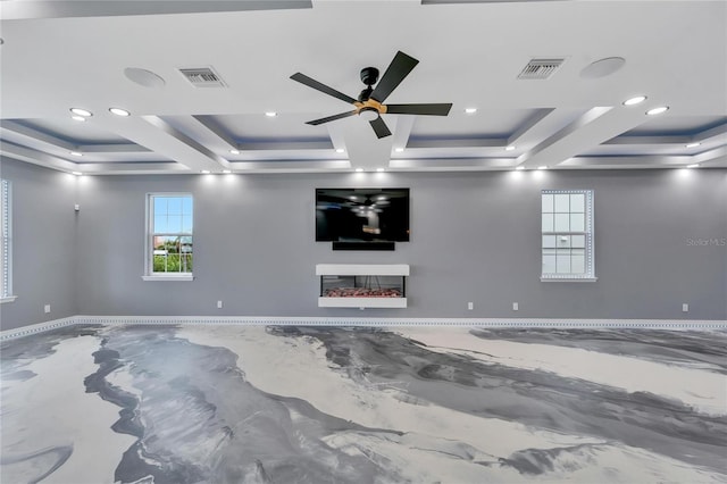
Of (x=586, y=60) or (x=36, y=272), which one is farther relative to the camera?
(x=36, y=272)

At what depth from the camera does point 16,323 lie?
4328 mm

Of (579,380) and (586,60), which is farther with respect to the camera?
(579,380)

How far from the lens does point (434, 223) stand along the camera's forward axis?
5113mm

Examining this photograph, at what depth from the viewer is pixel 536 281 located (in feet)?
16.4

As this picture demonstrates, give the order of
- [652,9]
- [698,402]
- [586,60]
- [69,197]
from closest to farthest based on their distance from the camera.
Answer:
[652,9] < [586,60] < [698,402] < [69,197]

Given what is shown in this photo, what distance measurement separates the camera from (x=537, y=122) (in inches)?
134

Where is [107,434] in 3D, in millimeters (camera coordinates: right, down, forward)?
(-1924, 1446, 2164)

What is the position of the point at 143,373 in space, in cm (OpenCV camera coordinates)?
(-242, 144, 317)

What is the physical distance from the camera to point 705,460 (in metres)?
1.96

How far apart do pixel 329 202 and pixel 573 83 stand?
367 cm

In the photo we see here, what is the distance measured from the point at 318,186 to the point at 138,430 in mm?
3946

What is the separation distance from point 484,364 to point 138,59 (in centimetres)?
427

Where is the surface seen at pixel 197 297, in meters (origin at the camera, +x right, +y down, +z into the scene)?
(-3.00, 0.99, 5.19)

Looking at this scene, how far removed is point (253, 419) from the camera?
2352 mm

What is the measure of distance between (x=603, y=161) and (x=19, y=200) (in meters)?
9.15

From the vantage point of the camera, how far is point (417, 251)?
5117 millimetres

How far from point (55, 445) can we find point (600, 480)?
3.65 meters

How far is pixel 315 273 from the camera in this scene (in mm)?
5164

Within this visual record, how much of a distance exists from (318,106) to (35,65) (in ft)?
6.42

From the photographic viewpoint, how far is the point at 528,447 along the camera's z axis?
2.06 metres

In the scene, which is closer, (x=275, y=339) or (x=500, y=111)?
(x=500, y=111)

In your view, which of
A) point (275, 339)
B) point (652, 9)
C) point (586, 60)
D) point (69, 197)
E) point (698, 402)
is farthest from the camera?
point (69, 197)
